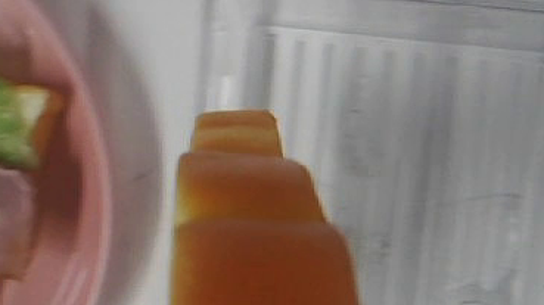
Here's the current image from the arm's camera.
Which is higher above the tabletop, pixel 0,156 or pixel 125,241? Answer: pixel 0,156
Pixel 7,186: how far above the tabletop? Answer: 3.0 centimeters
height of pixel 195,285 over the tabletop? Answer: 20.6 centimeters
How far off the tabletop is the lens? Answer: 27.8 centimeters
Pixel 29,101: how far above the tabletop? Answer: 2.2 centimeters
